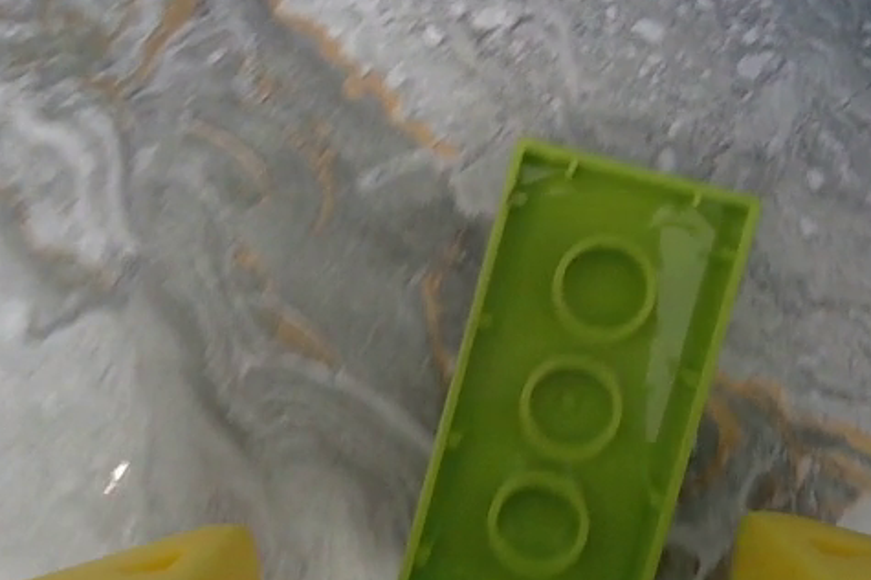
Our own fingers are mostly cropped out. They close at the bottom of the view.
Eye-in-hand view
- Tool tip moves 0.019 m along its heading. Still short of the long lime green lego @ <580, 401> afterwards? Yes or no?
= no
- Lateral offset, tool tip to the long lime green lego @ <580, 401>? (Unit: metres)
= right: 0.011
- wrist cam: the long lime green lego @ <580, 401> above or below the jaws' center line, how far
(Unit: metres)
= up: 0.018
